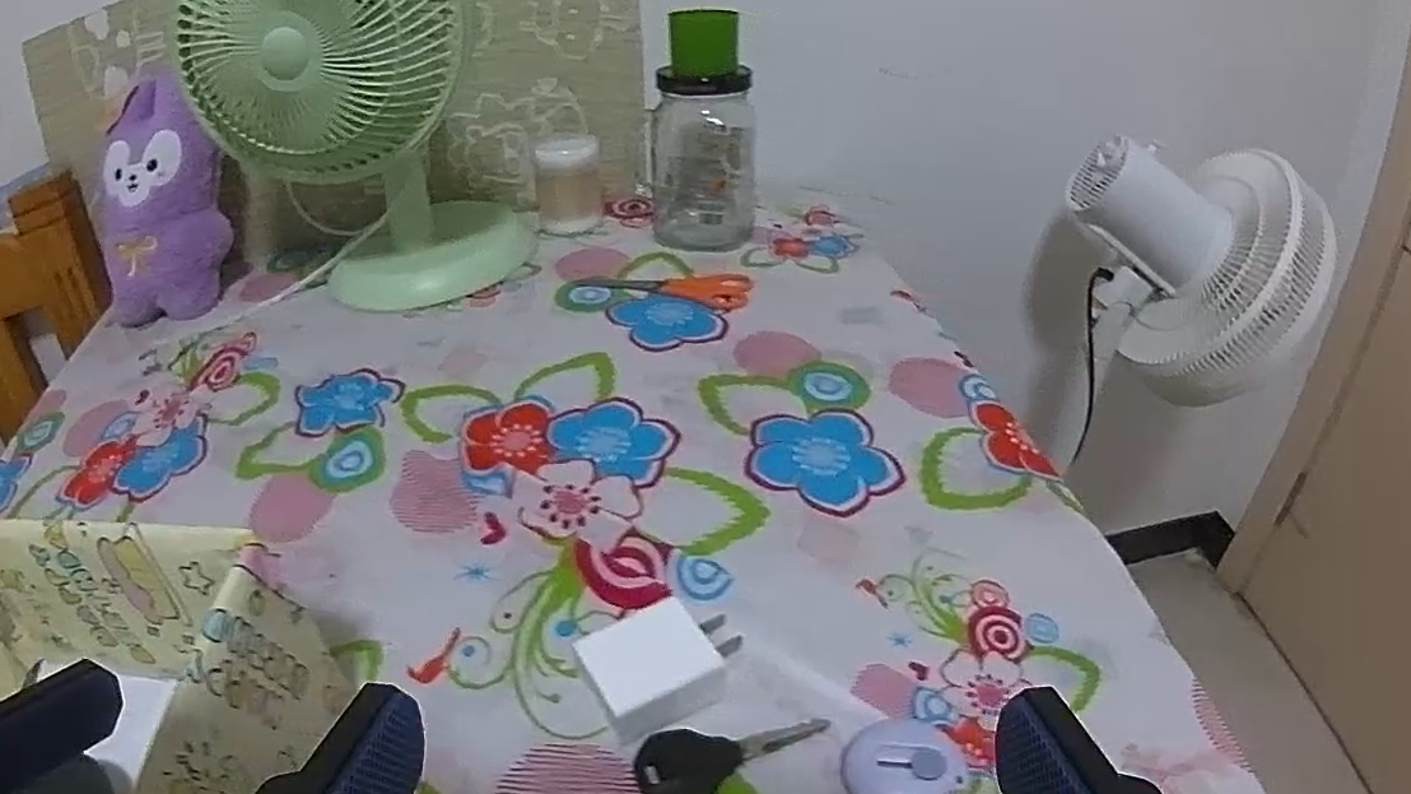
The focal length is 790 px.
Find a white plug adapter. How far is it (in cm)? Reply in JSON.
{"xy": [653, 665], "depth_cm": 27.7}
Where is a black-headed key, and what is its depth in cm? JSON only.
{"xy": [702, 764], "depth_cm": 26.8}
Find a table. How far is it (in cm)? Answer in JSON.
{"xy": [842, 321], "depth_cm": 51.0}
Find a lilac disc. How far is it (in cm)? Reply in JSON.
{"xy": [902, 767], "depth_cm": 25.8}
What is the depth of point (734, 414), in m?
0.430
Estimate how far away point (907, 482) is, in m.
0.388
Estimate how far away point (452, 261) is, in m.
0.548
